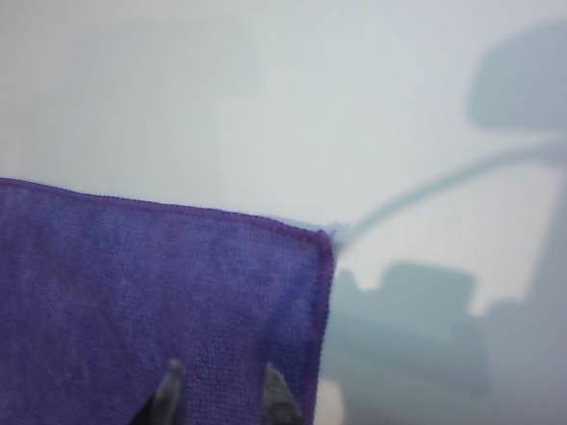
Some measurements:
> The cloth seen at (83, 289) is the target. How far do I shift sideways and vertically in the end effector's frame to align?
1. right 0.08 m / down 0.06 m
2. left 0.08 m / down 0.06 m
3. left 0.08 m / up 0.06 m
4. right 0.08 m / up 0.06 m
2.
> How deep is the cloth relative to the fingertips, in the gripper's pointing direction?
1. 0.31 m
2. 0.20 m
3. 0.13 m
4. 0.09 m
4.
